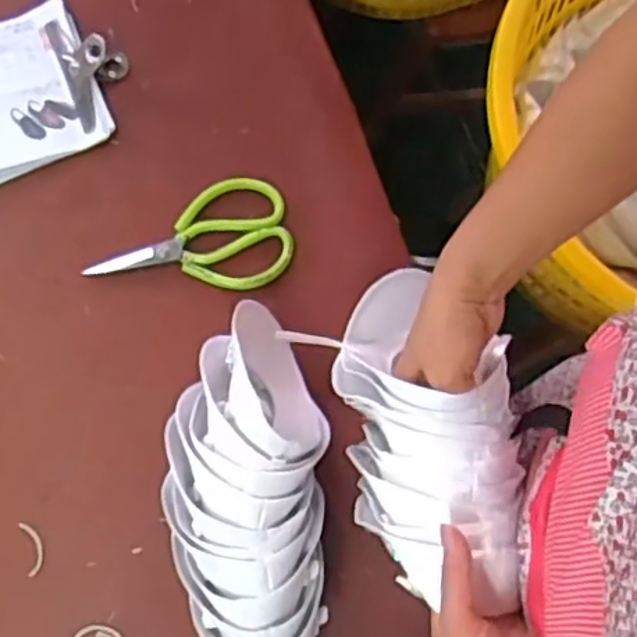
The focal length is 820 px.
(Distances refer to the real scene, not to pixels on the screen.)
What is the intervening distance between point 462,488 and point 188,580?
22.9 cm

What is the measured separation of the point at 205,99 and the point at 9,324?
28.1 cm

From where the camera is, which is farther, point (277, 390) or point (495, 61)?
point (495, 61)

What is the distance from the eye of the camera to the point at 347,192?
2.512ft

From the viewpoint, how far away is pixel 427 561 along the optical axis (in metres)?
0.56

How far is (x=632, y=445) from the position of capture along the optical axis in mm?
323

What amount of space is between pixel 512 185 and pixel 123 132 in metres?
0.40

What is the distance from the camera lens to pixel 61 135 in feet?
2.51

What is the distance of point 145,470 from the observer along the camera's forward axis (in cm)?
71.8

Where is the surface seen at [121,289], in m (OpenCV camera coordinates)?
(-0.181, -0.026, 0.743)

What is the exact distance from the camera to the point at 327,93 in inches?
30.48

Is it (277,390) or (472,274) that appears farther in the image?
(277,390)

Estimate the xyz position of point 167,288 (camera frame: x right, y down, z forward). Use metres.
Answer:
(-0.139, -0.027, 0.743)

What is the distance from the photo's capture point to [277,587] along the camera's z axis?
628 millimetres

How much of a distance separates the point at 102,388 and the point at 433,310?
0.32m

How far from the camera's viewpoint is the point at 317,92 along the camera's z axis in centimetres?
77.4

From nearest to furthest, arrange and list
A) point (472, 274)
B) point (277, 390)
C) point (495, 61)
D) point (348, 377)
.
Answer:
point (472, 274) → point (348, 377) → point (277, 390) → point (495, 61)

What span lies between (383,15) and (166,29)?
31.6cm

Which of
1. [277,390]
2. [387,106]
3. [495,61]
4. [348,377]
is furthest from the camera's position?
[387,106]

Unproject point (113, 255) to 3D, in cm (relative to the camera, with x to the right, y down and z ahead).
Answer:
(-19.0, -5.9, 74.8)

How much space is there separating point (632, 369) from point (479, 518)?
0.832 feet

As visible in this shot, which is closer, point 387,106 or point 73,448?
point 73,448

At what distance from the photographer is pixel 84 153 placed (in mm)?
767
